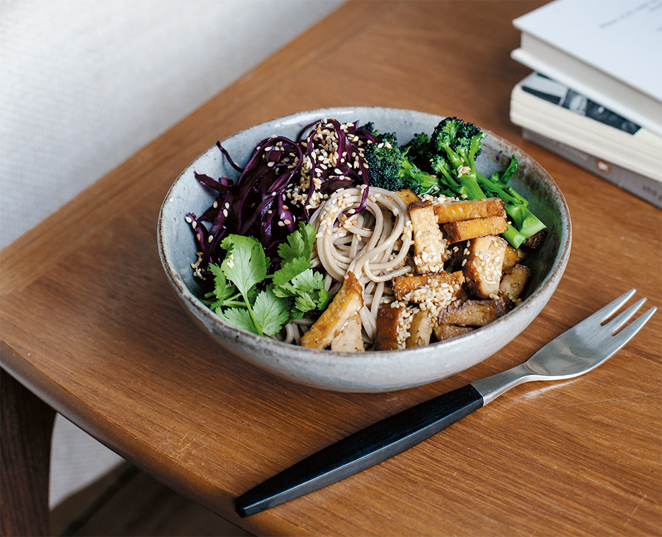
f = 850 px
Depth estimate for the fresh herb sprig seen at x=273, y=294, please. 36.0 centimetres
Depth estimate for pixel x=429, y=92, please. 52.8 centimetres
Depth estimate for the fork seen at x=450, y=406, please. 34.6 centimetres
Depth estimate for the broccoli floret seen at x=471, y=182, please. 39.2 centimetres
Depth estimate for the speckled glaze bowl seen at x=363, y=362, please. 31.5 centimetres
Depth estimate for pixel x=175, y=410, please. 36.4 centimetres
